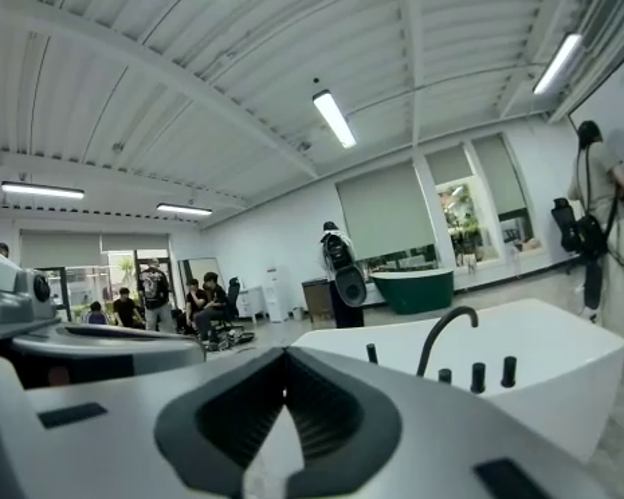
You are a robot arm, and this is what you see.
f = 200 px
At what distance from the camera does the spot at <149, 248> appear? Looks like 3.96 meters.
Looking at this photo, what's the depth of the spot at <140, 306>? Depth: 3.49 meters.
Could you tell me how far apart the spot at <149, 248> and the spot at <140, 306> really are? About 1.40 meters.
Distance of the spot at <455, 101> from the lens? About 2.37 meters.
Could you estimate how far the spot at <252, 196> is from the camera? It's roughly 4.40 meters from the lens.
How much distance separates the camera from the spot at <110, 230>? 3.12 meters or so.
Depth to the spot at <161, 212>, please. The camera is 3.86 meters from the spot at <161, 212>.
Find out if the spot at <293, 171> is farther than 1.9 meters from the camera yes
